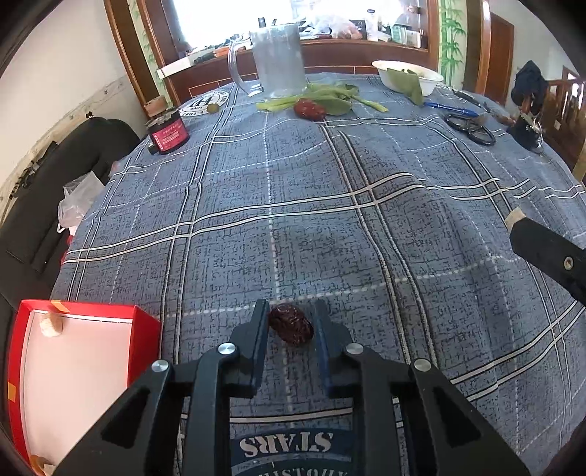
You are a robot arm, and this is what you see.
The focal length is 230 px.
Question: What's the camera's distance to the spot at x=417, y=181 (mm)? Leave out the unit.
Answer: 152

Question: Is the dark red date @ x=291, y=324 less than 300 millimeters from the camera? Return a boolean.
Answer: true

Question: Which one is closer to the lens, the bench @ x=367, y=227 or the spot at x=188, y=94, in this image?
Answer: bench @ x=367, y=227

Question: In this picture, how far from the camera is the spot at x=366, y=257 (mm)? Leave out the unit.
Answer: 140

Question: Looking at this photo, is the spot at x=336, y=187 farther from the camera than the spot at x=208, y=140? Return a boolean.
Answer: false

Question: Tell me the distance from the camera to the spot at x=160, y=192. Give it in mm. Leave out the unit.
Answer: 223

